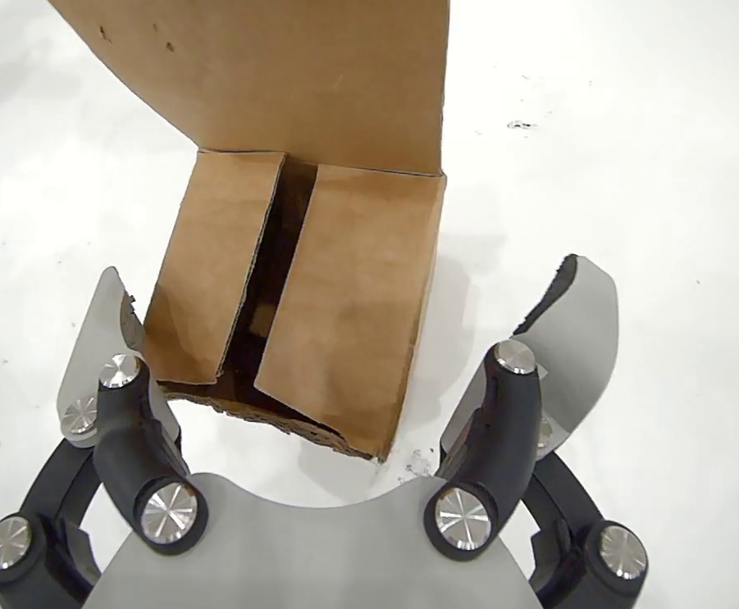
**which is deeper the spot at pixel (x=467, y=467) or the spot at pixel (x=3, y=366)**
the spot at pixel (x=3, y=366)

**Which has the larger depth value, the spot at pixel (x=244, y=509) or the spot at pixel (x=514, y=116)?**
the spot at pixel (x=514, y=116)

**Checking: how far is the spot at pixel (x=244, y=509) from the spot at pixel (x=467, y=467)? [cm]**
3.6 centimetres

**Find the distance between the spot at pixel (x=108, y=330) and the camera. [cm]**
9.1 centimetres

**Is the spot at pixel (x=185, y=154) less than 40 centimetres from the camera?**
yes

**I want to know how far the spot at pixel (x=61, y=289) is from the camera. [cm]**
22.0 centimetres

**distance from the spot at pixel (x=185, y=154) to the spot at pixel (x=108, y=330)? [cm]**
16.7 centimetres

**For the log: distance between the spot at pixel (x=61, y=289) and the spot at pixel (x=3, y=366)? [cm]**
5.7 centimetres

